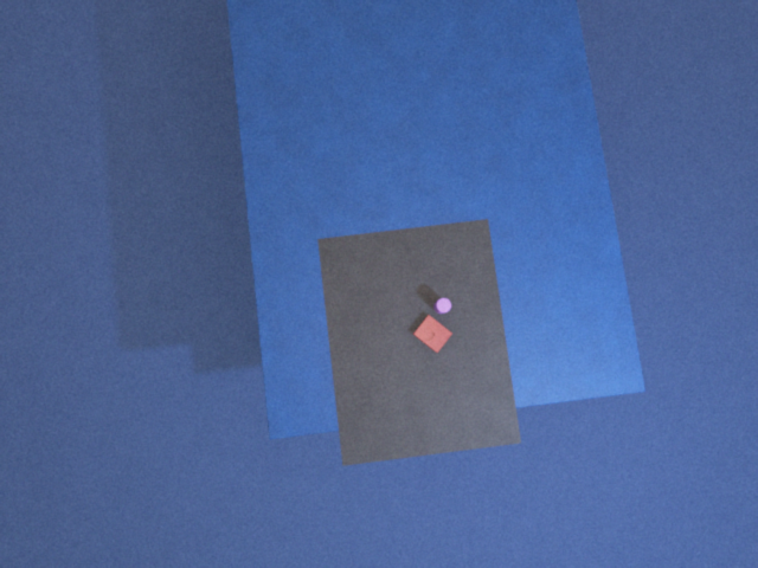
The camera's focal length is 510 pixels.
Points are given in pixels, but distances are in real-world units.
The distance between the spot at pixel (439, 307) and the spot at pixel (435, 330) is 6.6 centimeters.
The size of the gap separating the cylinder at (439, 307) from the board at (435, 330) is 1.7 centimeters.
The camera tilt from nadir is 6 degrees.
